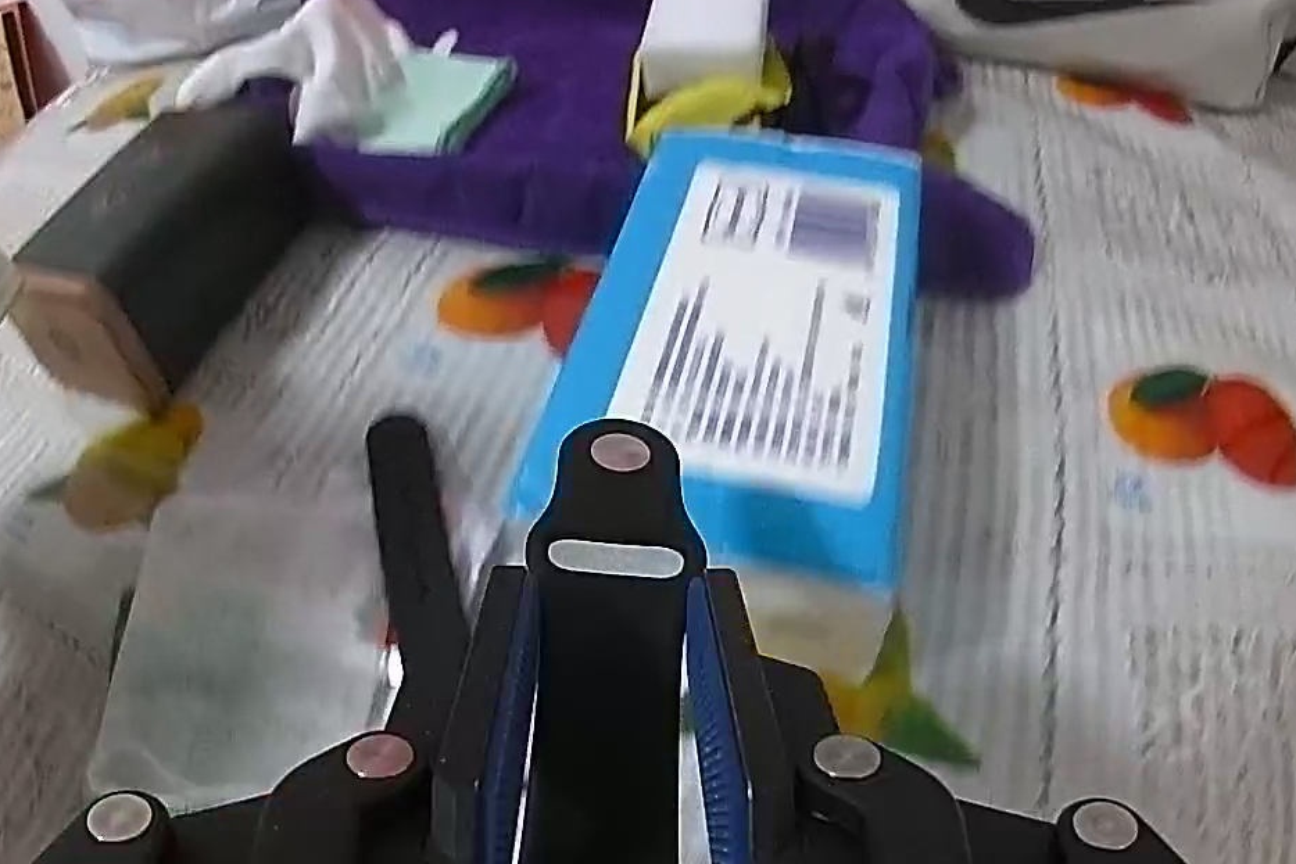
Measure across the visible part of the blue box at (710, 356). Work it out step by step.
True size: about 8.8 cm
Opposite edges: (587, 312), (909, 429)
Size in the image = sqrt((909 - 587)^2 + (429 - 312)^2) = 343 px
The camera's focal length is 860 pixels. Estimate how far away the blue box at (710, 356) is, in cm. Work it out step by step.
Depth = focal length * true size / size in the image = 860 * 8.8 / 343 = 22.1 cm
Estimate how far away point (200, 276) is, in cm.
30.3
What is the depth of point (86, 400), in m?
0.309
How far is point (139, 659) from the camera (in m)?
0.226
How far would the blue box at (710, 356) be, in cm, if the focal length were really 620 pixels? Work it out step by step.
Depth = focal length * true size / size in the image = 620 * 8.8 / 343 = 15.9 cm
